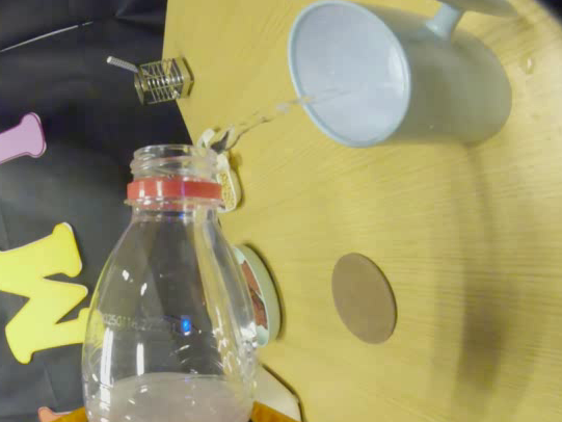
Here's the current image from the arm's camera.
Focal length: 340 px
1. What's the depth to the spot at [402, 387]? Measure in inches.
About 11.6 in.
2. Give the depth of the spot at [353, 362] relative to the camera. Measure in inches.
About 14.9 in.
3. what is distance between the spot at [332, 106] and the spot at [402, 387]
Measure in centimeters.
About 30.4 cm.
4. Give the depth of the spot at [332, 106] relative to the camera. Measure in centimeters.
About 17.0 cm.
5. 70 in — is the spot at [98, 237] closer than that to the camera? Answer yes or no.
Yes.
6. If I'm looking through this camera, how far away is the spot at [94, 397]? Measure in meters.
About 0.077 m.
